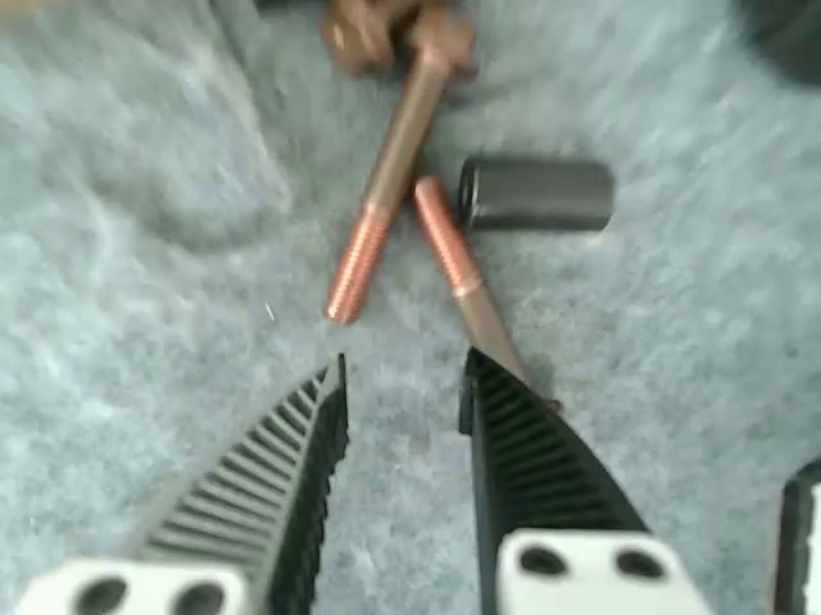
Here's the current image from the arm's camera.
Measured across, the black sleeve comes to 1.7 centimeters.
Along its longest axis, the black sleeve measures 3.7 centimeters.
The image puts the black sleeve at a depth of 13.2 centimeters.
